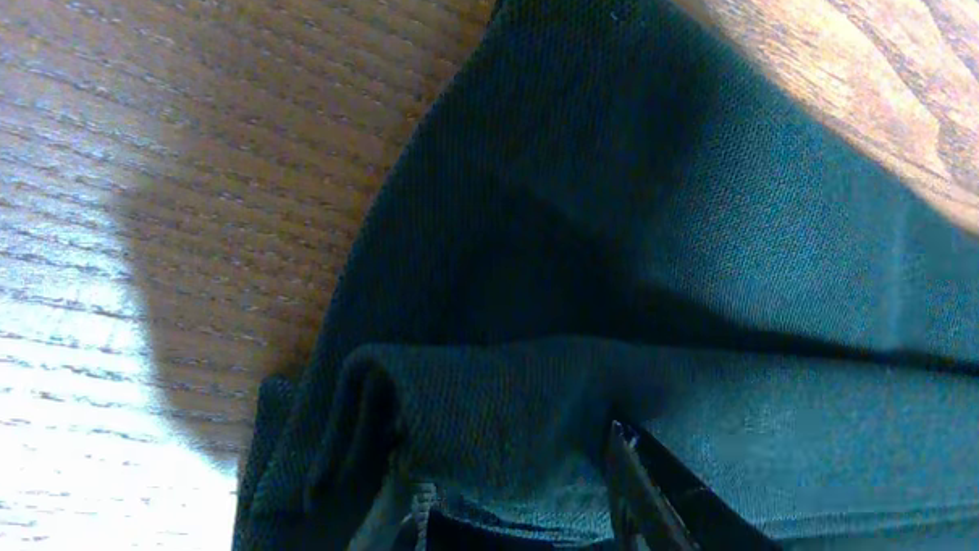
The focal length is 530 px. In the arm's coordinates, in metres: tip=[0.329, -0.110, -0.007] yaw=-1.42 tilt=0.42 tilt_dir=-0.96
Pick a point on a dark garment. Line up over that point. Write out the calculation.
Dark garment: pixel (638, 254)
Spot straight below the gripper: (511, 446)
Offset right in the picture ~ 0.029 m
Offset up in the picture ~ 0.031 m
Picture right, in the arm's axes = (cos(yaw), sin(yaw)) = (cos(-1.42), sin(-1.42)) = (0.150, -0.989)
Picture up, in the arm's axes = (-sin(yaw), cos(yaw)) = (0.989, 0.150)
Move = offset right * picture right + offset up * picture up = 0.029 * (0.150, -0.989) + 0.031 * (0.989, 0.150) = (0.035, -0.024) m
New position = tip + move = (0.329, -0.110) + (0.035, -0.024) = (0.364, -0.134) m
Length of the move = sqrt(0.035**2 + (-0.024)**2) = 0.042 m
Lined up already (within 0.02 m)? 0.042 >= 0.02, so no
